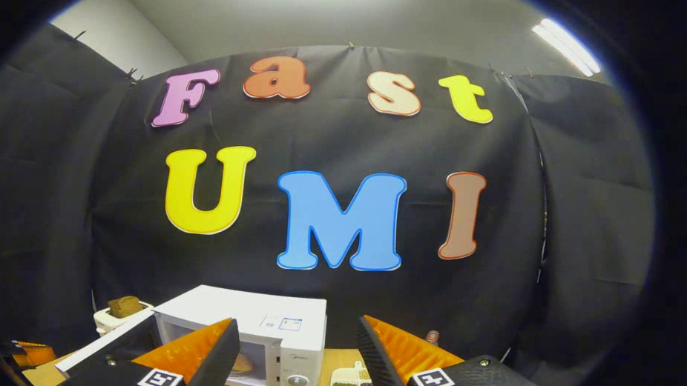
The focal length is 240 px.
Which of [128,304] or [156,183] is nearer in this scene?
[128,304]

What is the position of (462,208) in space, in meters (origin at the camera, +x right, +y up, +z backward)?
(0.363, -0.040, -0.655)

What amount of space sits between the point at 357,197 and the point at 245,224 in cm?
32.9

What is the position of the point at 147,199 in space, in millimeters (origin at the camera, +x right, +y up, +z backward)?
(-671, -1, -618)

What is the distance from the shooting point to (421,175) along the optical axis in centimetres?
66.5

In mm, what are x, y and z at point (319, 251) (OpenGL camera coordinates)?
(-63, -180, -623)

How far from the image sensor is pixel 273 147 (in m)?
0.662

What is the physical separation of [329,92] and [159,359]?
781 mm

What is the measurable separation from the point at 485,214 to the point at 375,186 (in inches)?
15.14

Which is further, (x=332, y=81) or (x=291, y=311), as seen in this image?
(x=332, y=81)

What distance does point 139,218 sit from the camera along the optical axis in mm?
605

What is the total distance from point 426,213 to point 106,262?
115.8cm

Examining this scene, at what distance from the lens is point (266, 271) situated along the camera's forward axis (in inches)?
24.21

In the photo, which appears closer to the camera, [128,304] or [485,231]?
[128,304]

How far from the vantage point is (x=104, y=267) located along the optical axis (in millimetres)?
513

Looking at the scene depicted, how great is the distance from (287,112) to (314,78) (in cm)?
17.3

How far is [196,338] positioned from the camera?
82 millimetres

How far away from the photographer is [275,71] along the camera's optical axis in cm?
70.5

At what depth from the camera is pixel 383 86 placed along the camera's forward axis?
70.7 cm

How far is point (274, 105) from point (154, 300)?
889 mm

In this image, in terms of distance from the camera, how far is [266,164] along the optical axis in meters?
0.654
